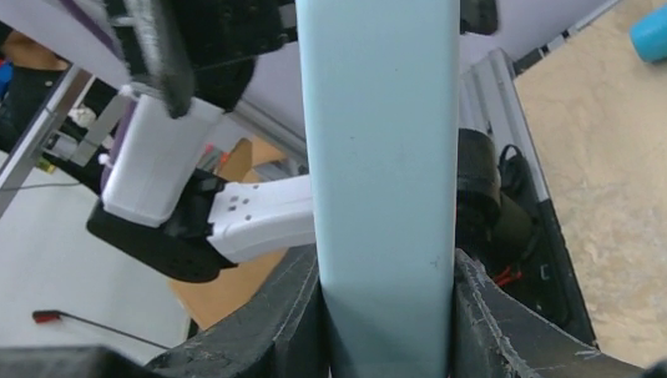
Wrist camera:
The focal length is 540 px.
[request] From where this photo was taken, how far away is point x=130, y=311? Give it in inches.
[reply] 104.7
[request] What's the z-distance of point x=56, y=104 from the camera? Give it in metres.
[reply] 1.108
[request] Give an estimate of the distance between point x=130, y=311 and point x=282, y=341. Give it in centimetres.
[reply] 279.7
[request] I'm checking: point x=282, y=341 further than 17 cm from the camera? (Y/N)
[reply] N
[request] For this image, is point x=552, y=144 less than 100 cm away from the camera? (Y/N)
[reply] Y
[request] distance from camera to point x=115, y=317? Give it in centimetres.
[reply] 260.7
